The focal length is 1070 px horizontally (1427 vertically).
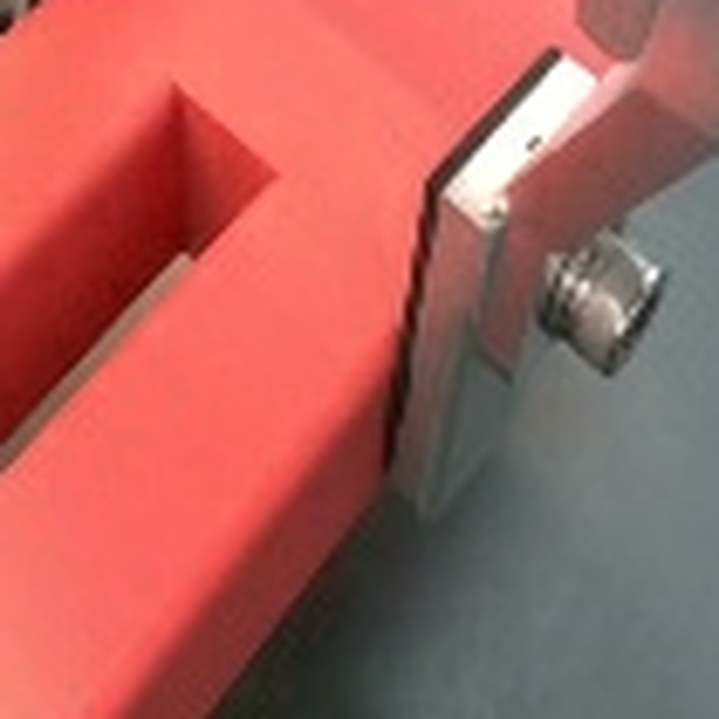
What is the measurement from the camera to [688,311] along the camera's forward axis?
220 millimetres

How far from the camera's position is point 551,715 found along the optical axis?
0.580ft

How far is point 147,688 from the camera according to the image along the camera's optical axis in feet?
0.36

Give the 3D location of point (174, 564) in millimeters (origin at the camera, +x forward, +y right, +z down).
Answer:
(113, -20, 17)

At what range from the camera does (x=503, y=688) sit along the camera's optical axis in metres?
0.18

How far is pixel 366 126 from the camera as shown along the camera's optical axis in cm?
14.3

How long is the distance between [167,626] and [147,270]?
2.30 inches

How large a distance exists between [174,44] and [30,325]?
3.5 centimetres

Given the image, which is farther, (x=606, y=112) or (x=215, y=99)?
(x=215, y=99)

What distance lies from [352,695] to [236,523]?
0.07 m

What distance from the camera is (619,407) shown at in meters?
0.21

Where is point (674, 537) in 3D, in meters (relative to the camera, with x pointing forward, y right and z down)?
(0.196, 0.054, 0.024)

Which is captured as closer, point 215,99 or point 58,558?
point 58,558

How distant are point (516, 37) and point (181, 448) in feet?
0.22

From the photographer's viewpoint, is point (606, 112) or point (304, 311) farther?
point (304, 311)

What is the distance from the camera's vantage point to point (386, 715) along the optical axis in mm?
173

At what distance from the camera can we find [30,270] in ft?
0.44

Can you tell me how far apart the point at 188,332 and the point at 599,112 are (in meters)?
0.05

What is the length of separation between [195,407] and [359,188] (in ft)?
0.10

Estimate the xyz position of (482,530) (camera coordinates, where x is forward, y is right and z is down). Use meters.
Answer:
(0.191, 0.021, 0.023)

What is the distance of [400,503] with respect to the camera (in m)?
0.19
